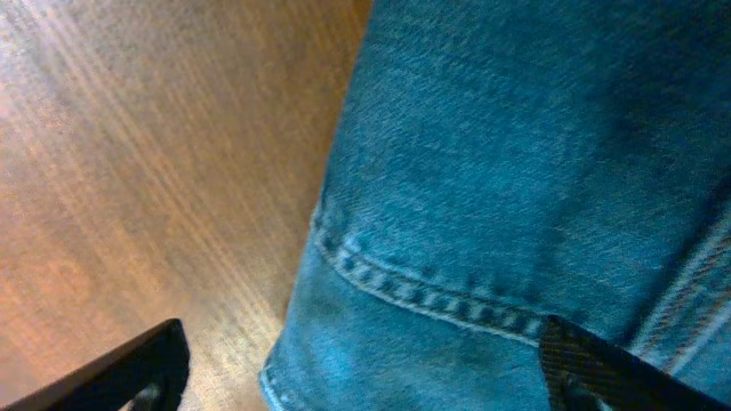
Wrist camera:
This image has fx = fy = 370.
Input: L/R offset to the denim seen at (523, 203) from the tips?
A) left 4.0 cm
B) right 4.0 cm
Output: B) right 4.0 cm
Input: Teleop check — nudging the hand 2.4 cm forward, would it still be short of the denim seen at (523, 203)?
A) No
B) Yes
Output: A) No
